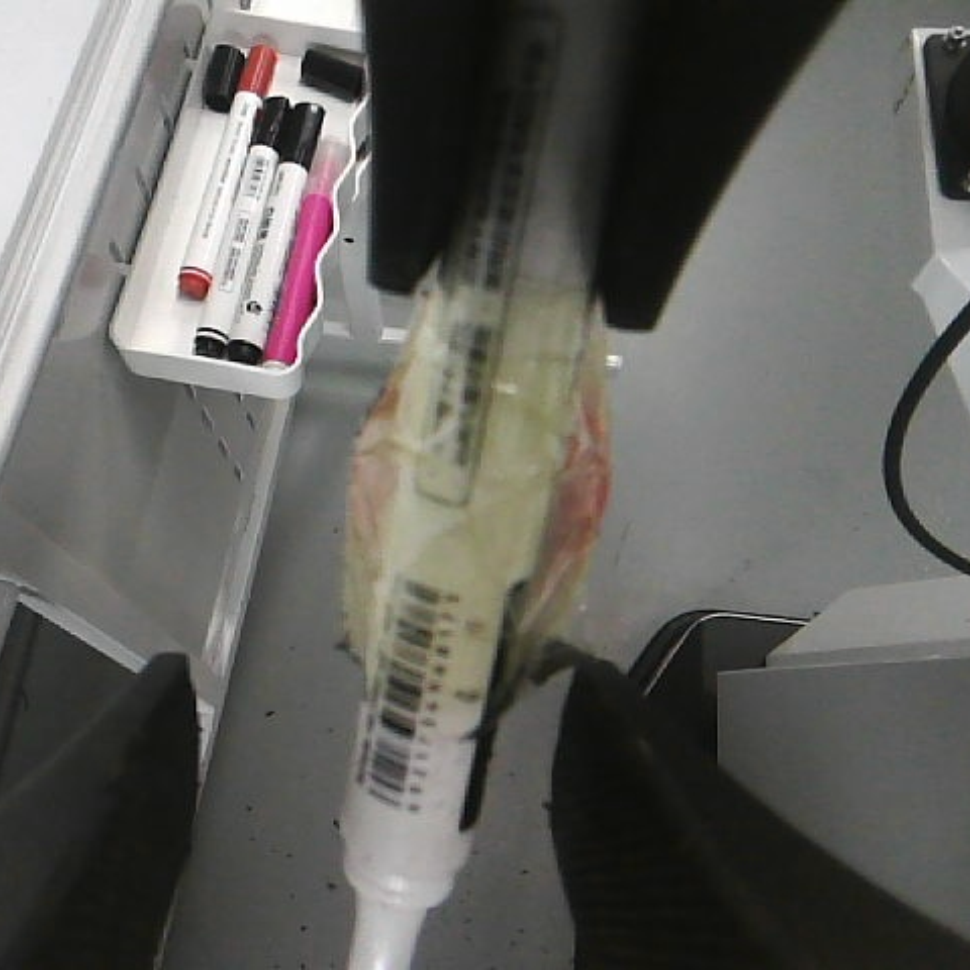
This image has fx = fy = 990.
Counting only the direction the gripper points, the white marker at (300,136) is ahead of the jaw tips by 41 centimetres.
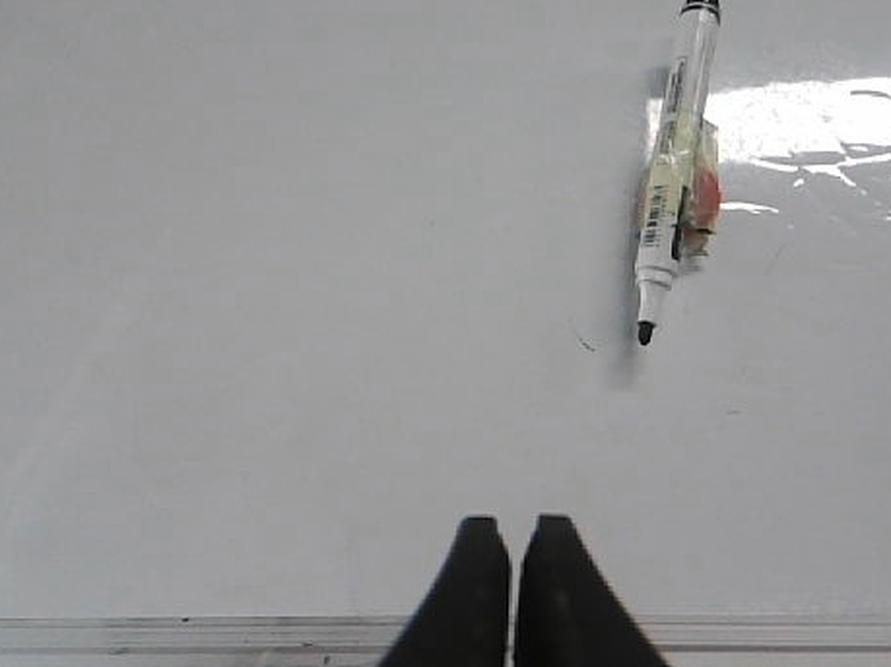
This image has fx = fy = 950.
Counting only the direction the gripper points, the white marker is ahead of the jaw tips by 23 centimetres.
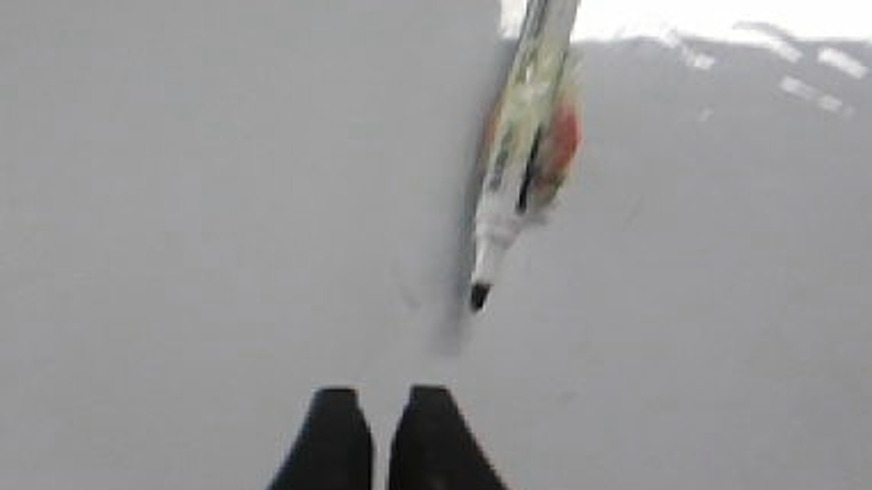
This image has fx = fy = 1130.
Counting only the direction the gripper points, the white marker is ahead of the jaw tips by 25 centimetres.
